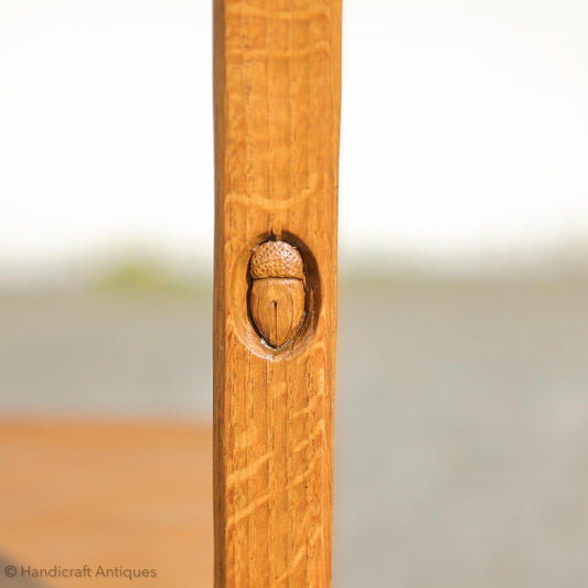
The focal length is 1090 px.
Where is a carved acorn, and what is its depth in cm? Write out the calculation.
Location: (277, 291)
Edges: (276, 241), (278, 346)
Size in pixels = √((278 − 276)² + (346 − 241)²) = 105 px
Real size ≈ 3.7 cm
Distance = focal length × real size ÷ size in pixels = 1090 × 3.7 ÷ 105 = 38.4 cm
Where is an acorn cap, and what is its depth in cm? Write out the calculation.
Location: (276, 262)
Edges: (252, 260), (301, 262)
Size in pixels = √((301 − 252)² + (262 − 260)²) = 49 px
Real size ≈ 1.7 cm
Distance = focal length × real size ÷ size in pixels = 1090 × 1.7 ÷ 49 = 37.8 cm
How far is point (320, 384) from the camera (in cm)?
38.3
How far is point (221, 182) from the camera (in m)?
0.375
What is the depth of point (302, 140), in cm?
37.4
